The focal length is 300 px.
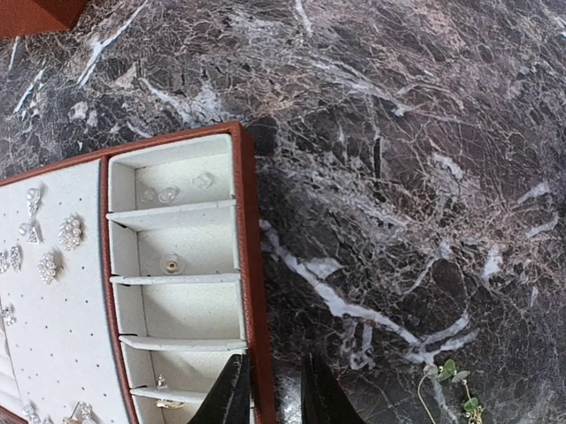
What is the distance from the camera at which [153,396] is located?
10.1cm

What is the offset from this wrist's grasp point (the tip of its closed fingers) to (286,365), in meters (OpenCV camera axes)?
(0.004, 0.012, 0.022)

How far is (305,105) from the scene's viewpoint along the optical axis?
4.82 inches

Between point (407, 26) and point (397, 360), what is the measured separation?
152 mm

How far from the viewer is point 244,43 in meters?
0.129

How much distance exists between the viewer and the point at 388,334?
0.361 ft

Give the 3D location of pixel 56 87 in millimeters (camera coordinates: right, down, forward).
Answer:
(-141, -81, 149)

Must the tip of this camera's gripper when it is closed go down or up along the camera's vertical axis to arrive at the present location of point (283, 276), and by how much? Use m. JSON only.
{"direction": "up", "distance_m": 0.027}

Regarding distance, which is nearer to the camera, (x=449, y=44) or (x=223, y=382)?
(x=223, y=382)

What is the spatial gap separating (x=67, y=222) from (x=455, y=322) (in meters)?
0.169

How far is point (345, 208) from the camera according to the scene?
4.60 inches

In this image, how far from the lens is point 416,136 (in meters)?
0.114

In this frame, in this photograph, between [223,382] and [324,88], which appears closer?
[223,382]

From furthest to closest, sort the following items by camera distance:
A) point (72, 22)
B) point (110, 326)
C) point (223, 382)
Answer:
point (72, 22), point (110, 326), point (223, 382)

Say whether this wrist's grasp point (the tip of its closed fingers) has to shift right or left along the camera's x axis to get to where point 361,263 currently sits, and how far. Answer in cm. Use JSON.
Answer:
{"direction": "right", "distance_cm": 3.3}

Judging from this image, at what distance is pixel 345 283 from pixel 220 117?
0.088 m

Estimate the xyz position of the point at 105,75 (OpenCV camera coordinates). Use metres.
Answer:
(-0.096, -0.078, 0.142)

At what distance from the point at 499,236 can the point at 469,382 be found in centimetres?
6.7

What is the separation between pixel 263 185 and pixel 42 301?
118mm

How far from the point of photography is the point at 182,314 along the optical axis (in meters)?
0.113

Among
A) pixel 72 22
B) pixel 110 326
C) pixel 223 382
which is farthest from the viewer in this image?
pixel 72 22

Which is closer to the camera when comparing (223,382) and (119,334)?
(223,382)

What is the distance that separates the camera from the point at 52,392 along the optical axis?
10.6 centimetres

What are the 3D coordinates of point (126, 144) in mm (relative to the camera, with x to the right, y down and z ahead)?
(-58, -27, 107)

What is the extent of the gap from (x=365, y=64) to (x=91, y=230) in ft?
0.446

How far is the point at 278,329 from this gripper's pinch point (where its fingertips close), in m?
0.024

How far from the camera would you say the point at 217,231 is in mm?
114
